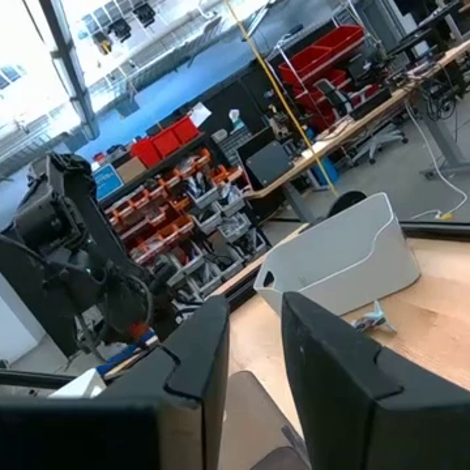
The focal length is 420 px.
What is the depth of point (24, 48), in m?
3.551
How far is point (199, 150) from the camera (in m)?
2.499
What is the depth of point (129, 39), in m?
4.154
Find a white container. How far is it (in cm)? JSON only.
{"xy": [357, 278], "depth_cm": 49.3}
